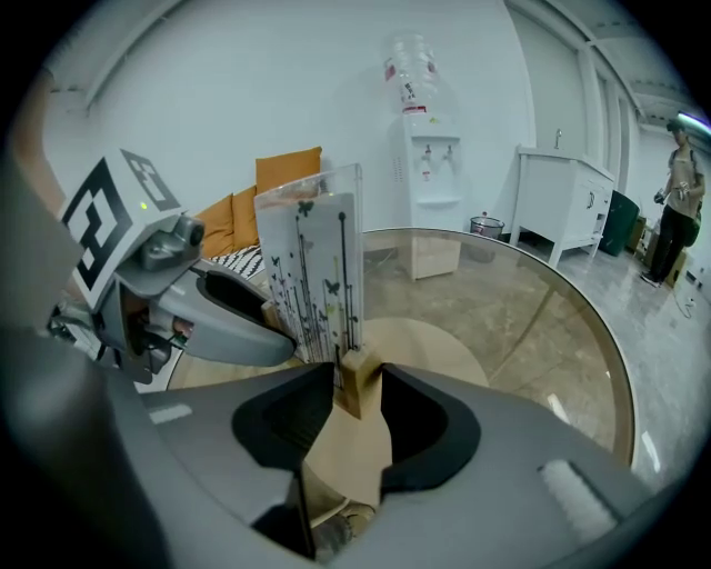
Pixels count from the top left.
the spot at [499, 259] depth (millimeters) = 269
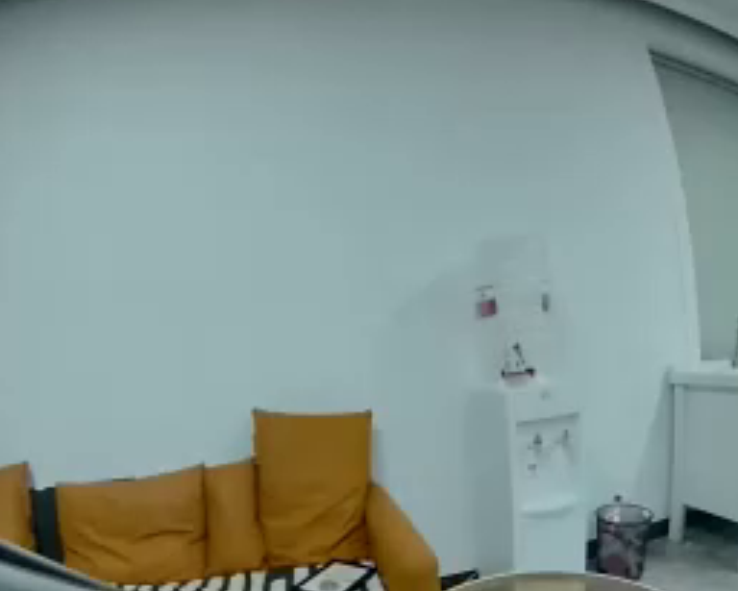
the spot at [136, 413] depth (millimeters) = 1286
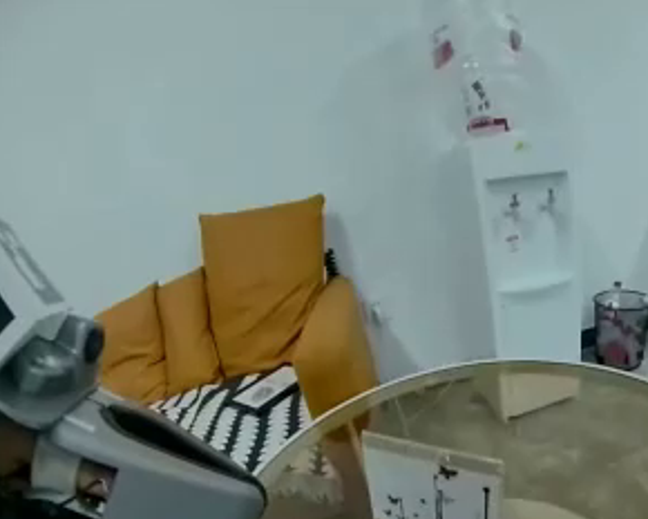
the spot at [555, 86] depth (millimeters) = 979
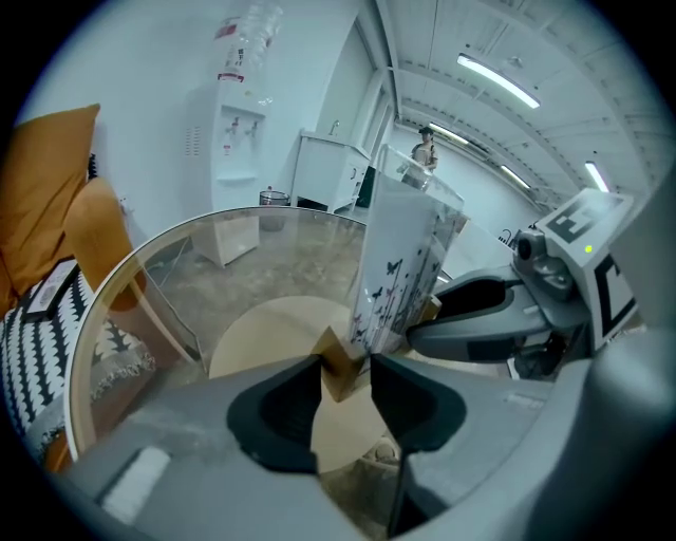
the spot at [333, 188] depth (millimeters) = 1295
